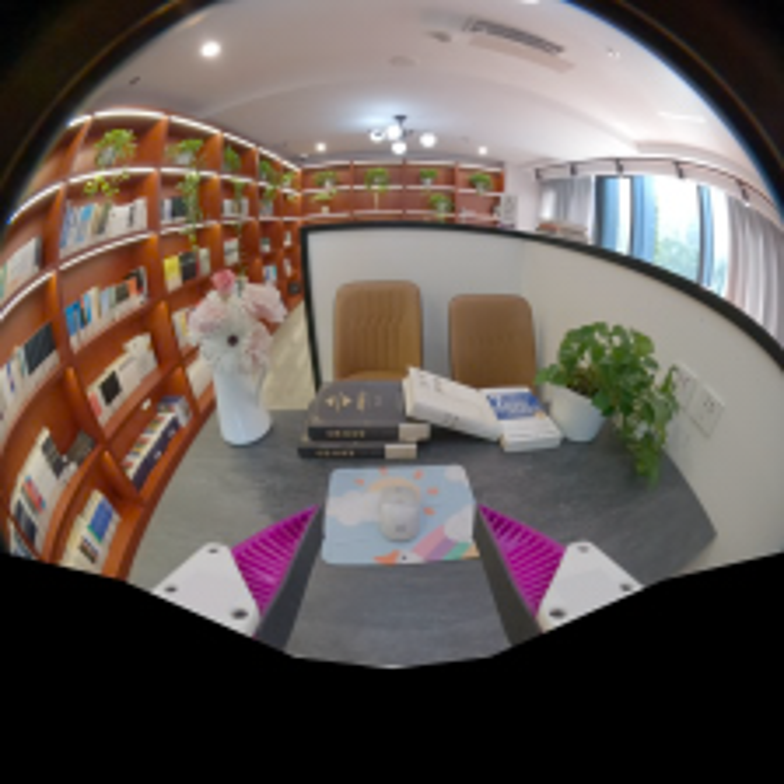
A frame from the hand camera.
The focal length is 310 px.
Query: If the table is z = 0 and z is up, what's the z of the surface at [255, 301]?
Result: It's 12.3 in up.
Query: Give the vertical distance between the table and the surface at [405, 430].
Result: Its height is 2.1 in.
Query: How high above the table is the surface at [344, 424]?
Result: Its height is 2.6 in.
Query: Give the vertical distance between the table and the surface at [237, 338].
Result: Its height is 9.8 in.
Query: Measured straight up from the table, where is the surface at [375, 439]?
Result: Its height is 1.4 in.
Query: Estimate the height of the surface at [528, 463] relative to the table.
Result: Its height is 0.0 in.
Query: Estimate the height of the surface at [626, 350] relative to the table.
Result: Its height is 10.3 in.
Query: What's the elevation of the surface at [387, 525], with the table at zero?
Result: It's 0.8 in up.
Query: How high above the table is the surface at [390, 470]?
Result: It's 0.0 in up.
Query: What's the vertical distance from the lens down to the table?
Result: It's 16.9 in up.
